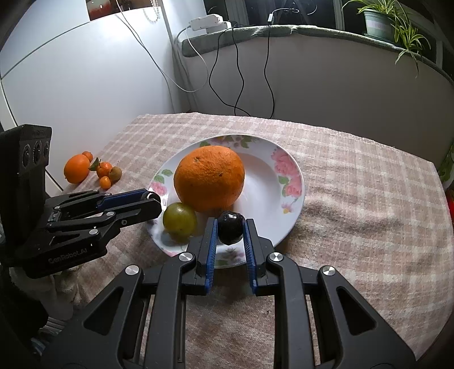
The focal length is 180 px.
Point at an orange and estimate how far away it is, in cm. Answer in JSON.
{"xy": [208, 178], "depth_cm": 15.5}
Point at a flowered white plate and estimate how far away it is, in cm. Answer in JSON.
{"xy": [271, 197], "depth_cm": 18.2}
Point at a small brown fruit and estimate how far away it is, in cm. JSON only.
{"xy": [115, 173], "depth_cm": 27.6}
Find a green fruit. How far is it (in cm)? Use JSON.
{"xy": [178, 218], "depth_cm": 15.0}
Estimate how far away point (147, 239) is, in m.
0.185
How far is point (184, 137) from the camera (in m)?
0.331
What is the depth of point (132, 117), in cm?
50.7
